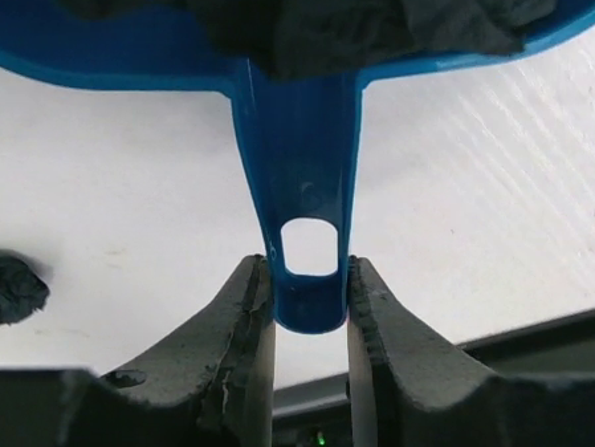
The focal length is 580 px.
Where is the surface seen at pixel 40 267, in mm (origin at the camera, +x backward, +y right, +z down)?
(-247, -108, 18)

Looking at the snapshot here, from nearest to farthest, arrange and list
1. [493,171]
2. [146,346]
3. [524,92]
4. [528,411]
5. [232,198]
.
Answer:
[528,411]
[524,92]
[493,171]
[232,198]
[146,346]

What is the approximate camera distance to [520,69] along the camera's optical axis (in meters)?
0.140

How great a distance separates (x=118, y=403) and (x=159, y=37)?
7.8cm

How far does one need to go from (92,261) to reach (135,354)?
0.320 feet

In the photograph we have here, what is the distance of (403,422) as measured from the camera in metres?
0.064

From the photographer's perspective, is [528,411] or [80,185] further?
[80,185]

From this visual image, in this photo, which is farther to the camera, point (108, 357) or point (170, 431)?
point (108, 357)

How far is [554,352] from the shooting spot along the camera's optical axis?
0.919 ft

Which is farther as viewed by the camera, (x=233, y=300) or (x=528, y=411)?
(x=233, y=300)

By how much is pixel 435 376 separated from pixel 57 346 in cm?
29.2

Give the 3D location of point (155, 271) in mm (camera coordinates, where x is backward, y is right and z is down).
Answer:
(-242, -58, 20)

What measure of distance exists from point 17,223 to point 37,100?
73mm

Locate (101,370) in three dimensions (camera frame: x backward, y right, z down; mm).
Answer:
(-345, -115, 86)

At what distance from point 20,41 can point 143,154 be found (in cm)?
8.2

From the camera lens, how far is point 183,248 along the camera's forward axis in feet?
0.738

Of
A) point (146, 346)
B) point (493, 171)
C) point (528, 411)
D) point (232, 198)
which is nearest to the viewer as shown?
point (528, 411)

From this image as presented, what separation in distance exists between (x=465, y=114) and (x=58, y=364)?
286 millimetres

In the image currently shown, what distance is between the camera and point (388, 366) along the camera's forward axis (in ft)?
0.262

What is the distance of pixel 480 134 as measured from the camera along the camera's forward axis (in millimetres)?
160

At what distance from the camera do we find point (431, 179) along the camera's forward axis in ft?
0.583

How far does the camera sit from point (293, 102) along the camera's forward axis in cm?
10.6

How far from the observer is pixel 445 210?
19.0 centimetres
